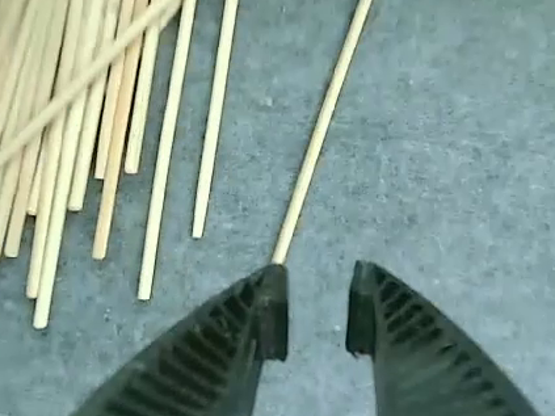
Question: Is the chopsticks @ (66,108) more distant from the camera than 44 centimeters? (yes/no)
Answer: no

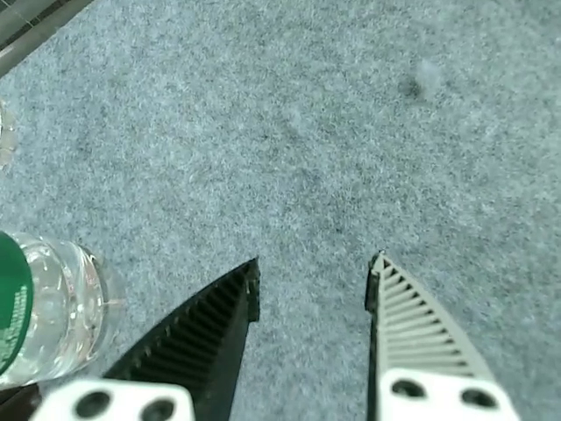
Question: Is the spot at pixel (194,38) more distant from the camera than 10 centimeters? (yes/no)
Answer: yes

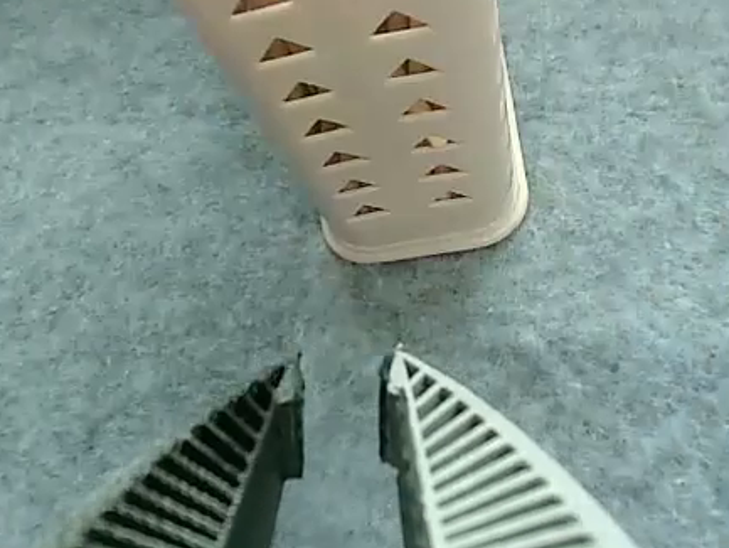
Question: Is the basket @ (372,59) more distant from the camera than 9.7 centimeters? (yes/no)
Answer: yes

